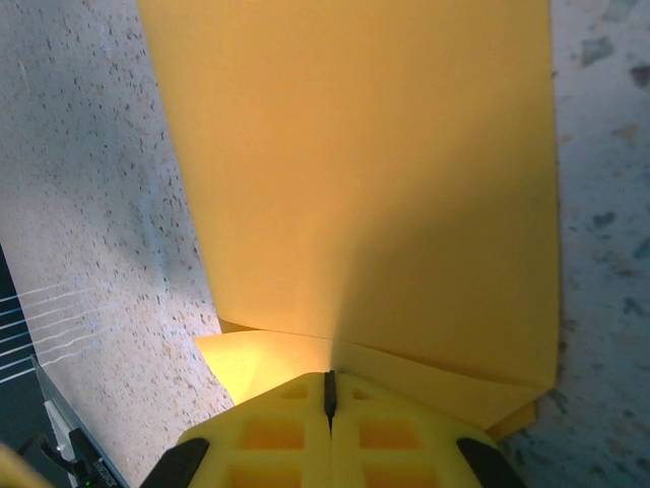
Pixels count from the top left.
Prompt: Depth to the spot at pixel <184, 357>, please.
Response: 6.2 inches.

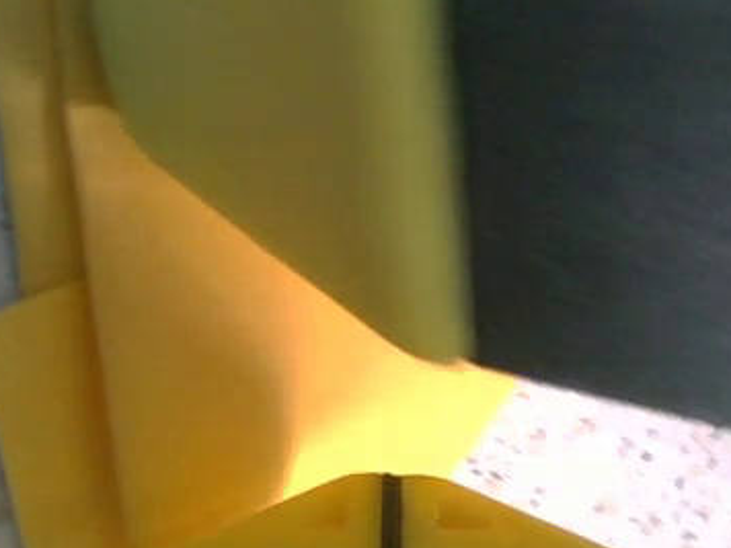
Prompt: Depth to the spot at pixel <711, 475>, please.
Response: 8.1 inches.

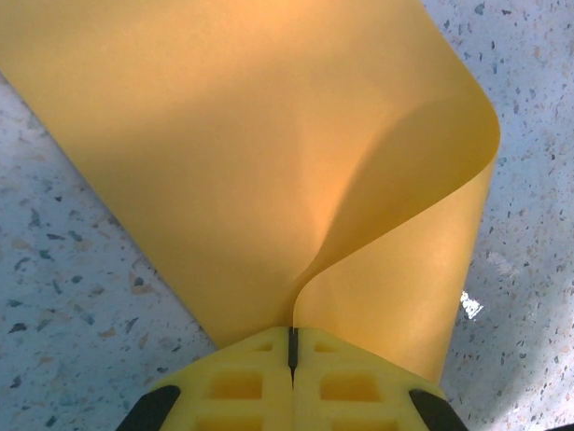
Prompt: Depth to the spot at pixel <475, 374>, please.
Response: 5.0 inches.

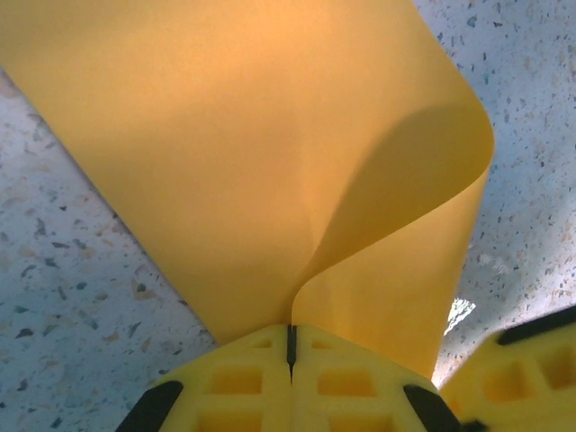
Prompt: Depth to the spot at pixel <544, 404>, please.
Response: 2.8 inches.

